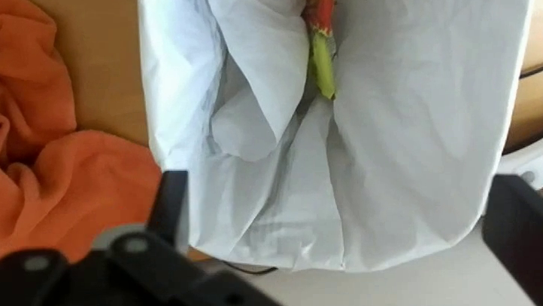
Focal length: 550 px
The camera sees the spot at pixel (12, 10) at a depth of 0.576 metres.
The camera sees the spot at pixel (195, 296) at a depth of 0.092 metres.
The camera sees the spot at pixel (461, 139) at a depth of 0.357 metres.
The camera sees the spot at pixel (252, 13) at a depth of 0.415 metres.
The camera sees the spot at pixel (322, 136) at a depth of 0.470 metres.
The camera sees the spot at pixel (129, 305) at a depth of 0.113 metres.
